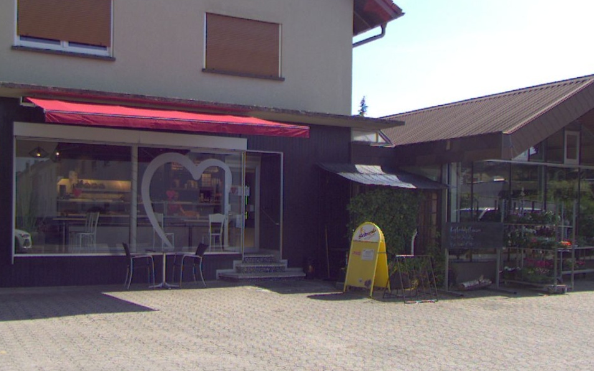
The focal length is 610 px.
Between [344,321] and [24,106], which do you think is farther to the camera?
[24,106]

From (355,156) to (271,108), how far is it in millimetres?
3016

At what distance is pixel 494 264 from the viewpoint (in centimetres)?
1484

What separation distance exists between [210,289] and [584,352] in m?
6.30

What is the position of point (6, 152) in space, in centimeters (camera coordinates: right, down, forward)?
(-552, -63, 1100)

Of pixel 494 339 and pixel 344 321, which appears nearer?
pixel 494 339

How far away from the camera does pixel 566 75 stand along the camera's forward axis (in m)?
15.9

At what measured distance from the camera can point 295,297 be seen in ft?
37.0

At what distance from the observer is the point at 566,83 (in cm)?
1538

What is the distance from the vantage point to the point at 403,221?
46.8 ft

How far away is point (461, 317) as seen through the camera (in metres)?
9.95

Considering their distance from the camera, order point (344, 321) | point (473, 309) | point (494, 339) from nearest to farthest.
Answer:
point (494, 339) < point (344, 321) < point (473, 309)

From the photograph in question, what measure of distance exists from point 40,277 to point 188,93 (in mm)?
4869

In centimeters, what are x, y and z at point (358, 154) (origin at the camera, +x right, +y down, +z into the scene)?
(145, -72, 1556)

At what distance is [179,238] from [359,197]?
493 cm

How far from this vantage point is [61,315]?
8.62 metres

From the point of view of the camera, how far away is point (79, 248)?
46.5ft

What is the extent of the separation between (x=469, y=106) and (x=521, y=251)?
379 cm

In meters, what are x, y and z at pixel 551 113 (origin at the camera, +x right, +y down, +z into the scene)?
(5.37, -1.47, 14.35)

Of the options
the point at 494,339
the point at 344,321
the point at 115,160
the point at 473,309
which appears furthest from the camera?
the point at 115,160

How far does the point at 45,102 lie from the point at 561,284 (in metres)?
11.5

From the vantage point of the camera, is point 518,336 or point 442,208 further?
point 442,208

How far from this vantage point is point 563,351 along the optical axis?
8.00 metres
